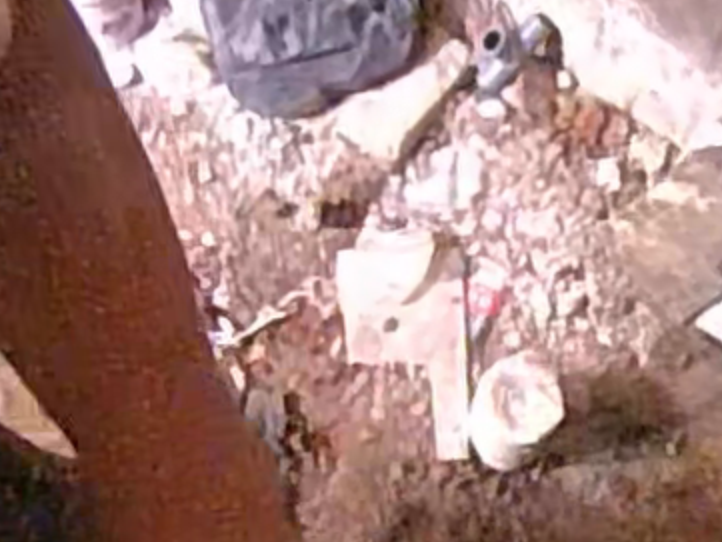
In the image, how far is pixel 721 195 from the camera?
132.2cm

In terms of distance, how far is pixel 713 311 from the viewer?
1.416 meters

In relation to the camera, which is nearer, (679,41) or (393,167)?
(679,41)

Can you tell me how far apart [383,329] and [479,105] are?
0.282 m

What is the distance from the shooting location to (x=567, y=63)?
1.524 m

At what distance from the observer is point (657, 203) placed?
1.379 meters

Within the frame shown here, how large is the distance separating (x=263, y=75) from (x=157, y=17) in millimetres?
214

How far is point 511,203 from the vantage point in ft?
4.951

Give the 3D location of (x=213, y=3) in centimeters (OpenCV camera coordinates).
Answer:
(-16.0, -29.0, 144.8)

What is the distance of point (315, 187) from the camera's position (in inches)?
59.75

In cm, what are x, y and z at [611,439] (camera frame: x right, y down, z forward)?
(28.8, 19.3, 151.1)

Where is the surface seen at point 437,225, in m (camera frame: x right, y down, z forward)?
(0.087, -0.053, 1.514)

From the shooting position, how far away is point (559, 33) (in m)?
1.508

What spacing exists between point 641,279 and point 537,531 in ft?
1.028

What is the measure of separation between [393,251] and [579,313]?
0.221 meters

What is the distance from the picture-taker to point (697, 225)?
136.3 centimetres

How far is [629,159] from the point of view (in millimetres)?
1511

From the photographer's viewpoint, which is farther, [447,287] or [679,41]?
[447,287]

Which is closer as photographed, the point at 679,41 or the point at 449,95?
the point at 679,41

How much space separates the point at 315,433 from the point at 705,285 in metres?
0.453

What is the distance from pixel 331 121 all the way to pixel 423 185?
128 mm
